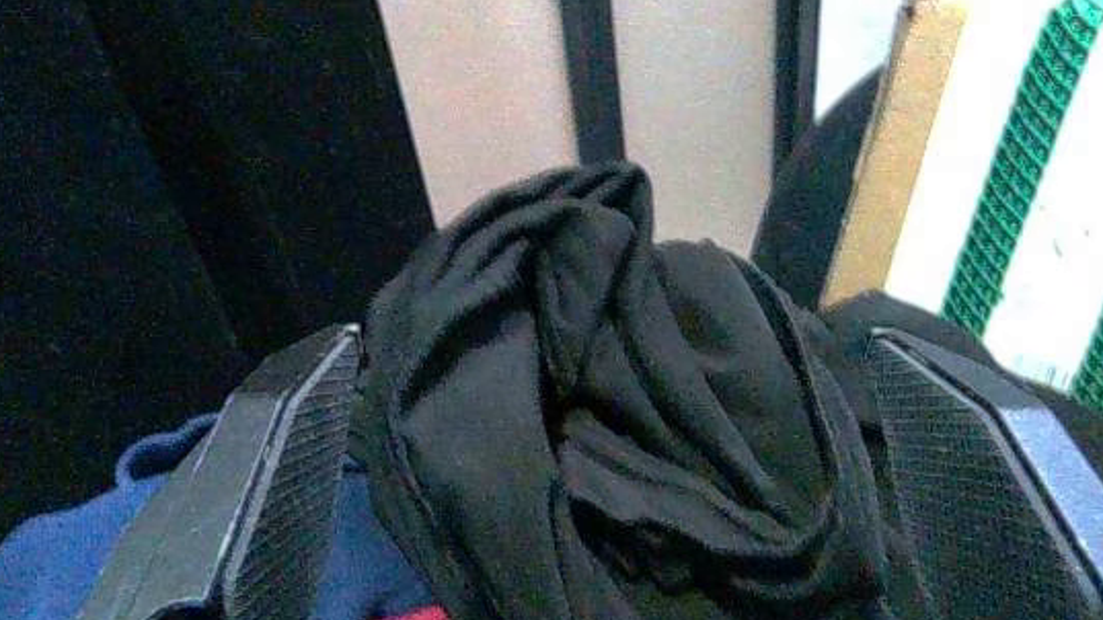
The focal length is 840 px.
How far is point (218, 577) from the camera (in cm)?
6.8
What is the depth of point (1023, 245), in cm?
22.3
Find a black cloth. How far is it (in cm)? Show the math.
Pixel: (609, 434)
Edges: (419, 567), (859, 423)
Apparent size = sqrt((859 - 419)^2 + (567 - 423)^2) = 463 px
Physical size ≈ 10.4 cm
Depth = focal length * physical size / apparent size = 840 * 10.4 / 463 = 18.9 cm
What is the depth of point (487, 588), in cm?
15.6
